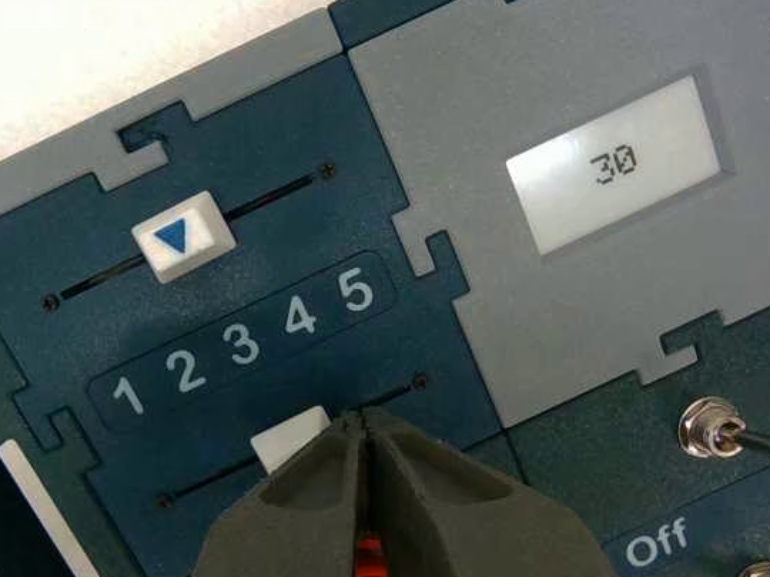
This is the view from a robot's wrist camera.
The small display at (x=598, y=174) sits 6 inches from the camera.
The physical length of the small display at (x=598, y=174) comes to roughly 2 inches.
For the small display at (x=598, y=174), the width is 1 inch.
